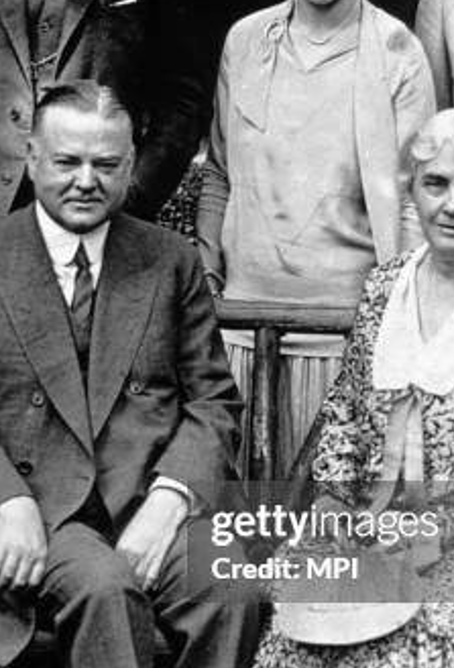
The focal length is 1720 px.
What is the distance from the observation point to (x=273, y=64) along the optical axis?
155 inches

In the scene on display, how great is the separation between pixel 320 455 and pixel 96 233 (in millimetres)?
640

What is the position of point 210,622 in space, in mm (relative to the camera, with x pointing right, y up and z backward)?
(-31, -554, -3309)

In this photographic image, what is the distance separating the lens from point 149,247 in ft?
11.7

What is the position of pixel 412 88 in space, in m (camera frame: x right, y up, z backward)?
(0.41, 0.55, -3.84)

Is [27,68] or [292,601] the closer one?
[292,601]

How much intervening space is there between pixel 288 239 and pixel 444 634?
3.56ft

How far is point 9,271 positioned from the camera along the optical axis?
3.46 meters

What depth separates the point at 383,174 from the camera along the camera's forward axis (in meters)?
3.84

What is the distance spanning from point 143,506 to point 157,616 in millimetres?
216

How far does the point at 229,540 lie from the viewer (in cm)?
343

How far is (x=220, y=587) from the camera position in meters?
3.34

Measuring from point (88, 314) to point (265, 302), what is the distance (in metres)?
0.60

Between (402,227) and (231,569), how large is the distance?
0.95 meters

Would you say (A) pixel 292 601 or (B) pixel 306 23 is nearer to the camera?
(A) pixel 292 601

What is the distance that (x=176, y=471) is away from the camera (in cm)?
340

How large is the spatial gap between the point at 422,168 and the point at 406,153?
305 millimetres

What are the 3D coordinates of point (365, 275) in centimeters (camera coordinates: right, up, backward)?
(32, 13, -395)

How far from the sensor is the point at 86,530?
3.35 meters

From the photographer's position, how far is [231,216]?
4.02 m
